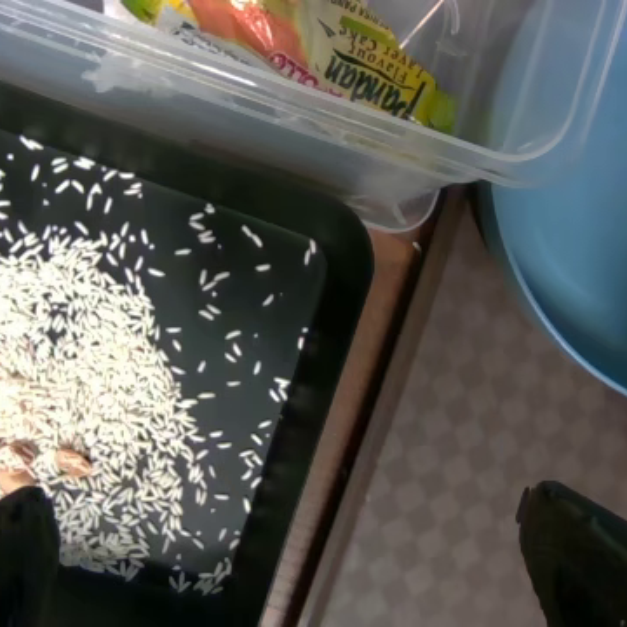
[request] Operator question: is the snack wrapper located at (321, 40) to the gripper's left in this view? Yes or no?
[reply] no
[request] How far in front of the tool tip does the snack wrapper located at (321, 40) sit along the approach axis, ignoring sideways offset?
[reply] The remaining forward travel before the fingers are even with the snack wrapper located at (321, 40) is 176 mm.
